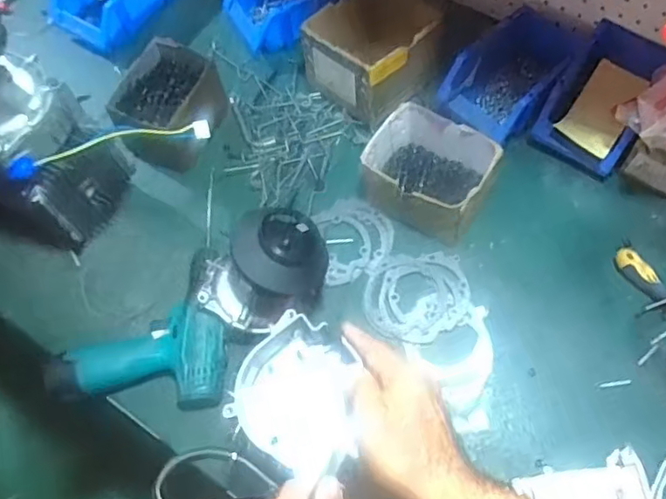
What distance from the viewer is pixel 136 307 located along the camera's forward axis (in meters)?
0.776

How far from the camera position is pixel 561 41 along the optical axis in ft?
2.605

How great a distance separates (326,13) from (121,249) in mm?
413

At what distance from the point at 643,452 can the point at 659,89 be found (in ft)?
1.305

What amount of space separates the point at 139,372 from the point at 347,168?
369 millimetres

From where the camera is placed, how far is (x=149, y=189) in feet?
2.722

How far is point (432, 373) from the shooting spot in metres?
0.707

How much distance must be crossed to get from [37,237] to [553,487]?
2.279 ft

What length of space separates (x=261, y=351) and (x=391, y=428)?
150 mm

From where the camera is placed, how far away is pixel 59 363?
2.354ft

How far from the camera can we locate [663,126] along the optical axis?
25.40 inches

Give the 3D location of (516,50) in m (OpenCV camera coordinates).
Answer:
(0.258, -0.281, 0.847)

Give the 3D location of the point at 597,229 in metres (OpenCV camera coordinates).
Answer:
(0.340, -0.025, 0.765)

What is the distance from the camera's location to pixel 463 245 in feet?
2.534

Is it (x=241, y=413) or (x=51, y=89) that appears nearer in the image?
(x=241, y=413)

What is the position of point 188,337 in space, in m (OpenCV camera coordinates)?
(-0.164, 0.100, 0.708)

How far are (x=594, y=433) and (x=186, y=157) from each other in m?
0.616

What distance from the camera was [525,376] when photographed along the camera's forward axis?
70.1 centimetres

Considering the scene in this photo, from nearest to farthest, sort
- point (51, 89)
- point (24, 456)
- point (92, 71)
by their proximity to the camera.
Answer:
point (51, 89), point (92, 71), point (24, 456)

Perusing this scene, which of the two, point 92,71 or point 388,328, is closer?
point 388,328

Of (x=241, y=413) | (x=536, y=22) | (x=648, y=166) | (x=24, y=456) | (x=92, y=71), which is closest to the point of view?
(x=241, y=413)

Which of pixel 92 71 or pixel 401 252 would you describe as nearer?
pixel 401 252

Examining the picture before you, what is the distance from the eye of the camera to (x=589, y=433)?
0.671 metres
